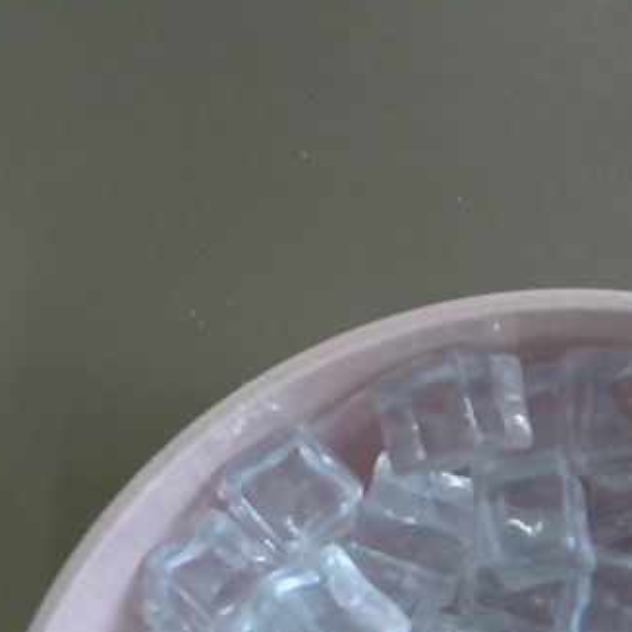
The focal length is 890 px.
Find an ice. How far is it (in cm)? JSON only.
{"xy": [455, 406], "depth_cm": 17.8}
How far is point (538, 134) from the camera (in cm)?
25.0
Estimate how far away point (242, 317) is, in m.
0.249
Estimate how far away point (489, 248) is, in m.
0.249
